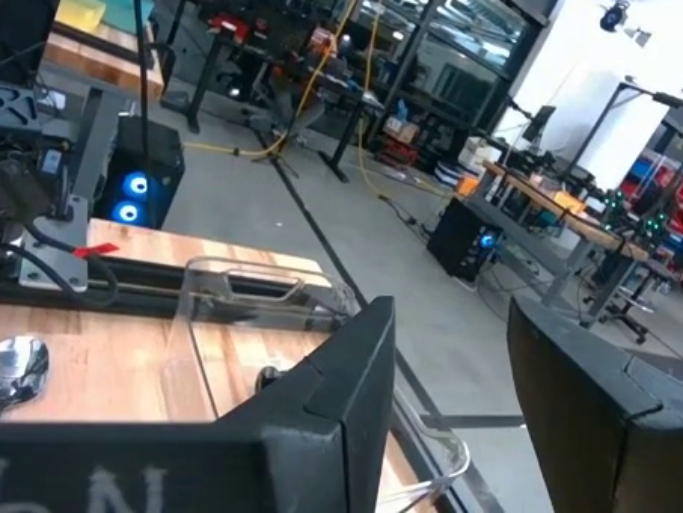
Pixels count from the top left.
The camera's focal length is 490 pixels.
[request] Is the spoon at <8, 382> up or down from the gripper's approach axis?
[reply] Down.
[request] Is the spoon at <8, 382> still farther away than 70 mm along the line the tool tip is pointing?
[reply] Yes.
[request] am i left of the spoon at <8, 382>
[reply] No.
